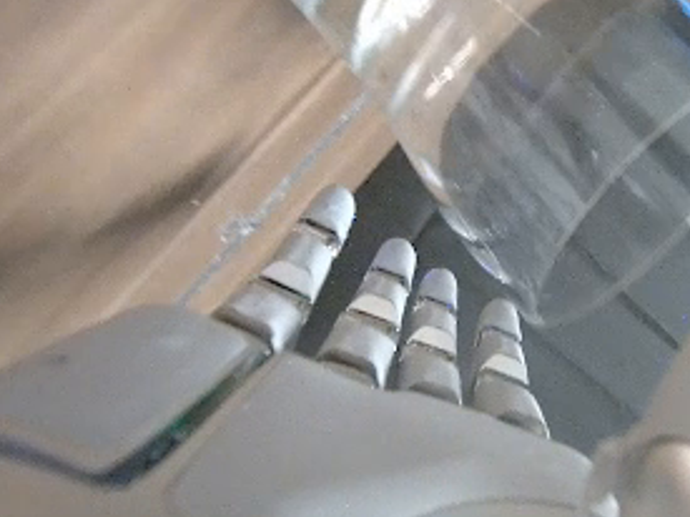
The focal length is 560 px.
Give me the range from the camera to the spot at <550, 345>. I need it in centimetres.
55.1 cm

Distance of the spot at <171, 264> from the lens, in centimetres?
24.6 cm

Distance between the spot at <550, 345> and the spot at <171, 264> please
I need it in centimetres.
42.2 cm

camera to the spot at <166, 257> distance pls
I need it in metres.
0.234 m

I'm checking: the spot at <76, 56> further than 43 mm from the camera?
yep

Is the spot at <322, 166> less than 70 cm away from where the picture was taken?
yep

